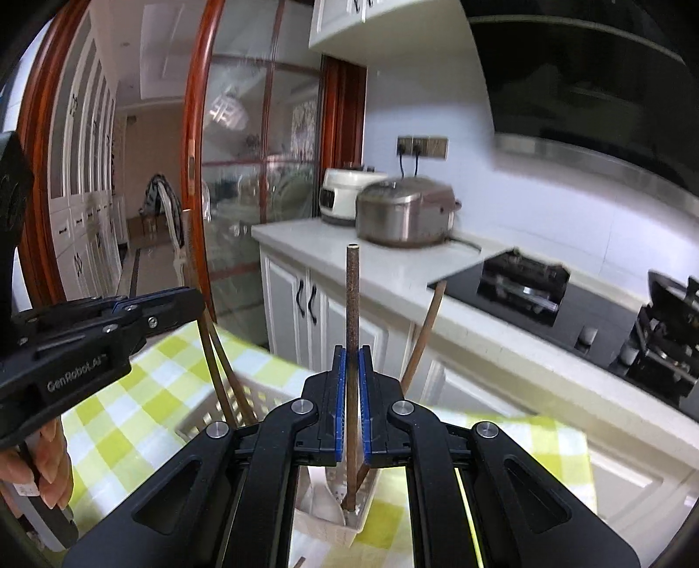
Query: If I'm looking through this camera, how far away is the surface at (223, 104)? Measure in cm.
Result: 85.1 cm
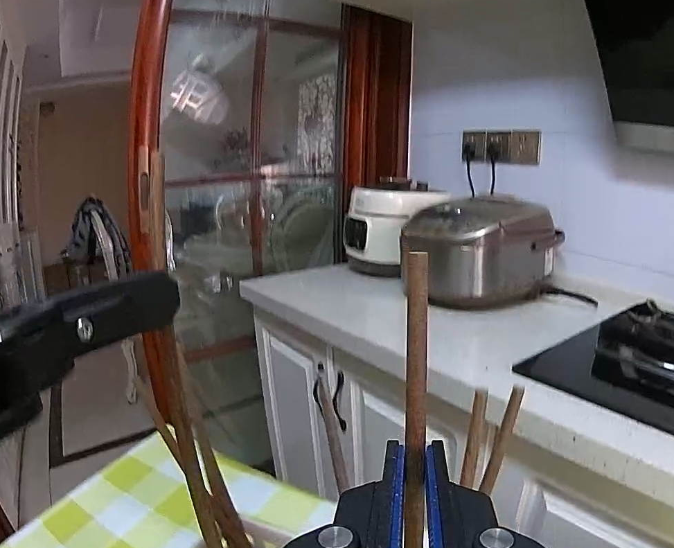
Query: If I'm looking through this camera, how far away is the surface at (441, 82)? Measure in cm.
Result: 123.0 cm
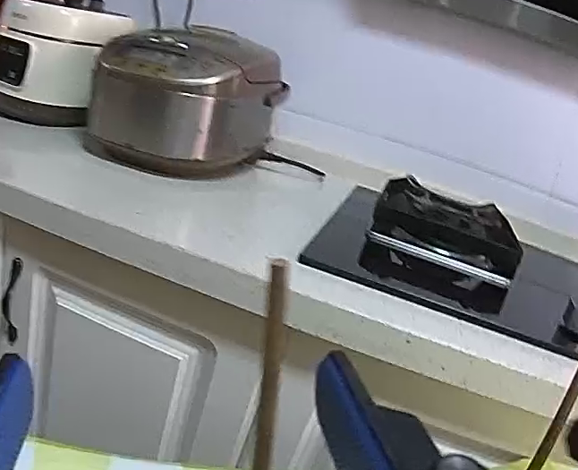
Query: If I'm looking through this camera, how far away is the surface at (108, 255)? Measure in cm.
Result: 60.7 cm
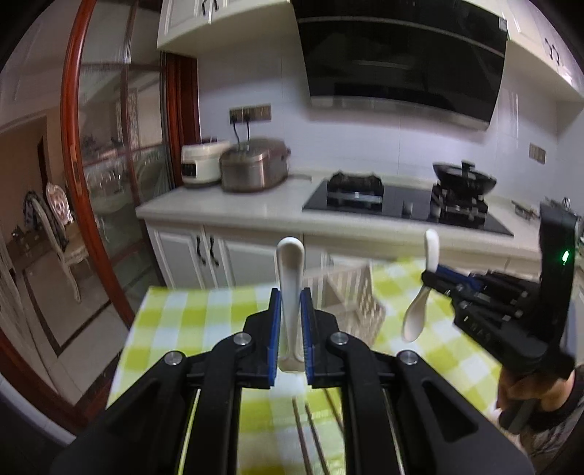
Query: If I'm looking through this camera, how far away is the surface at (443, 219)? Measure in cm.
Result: 63.1 cm
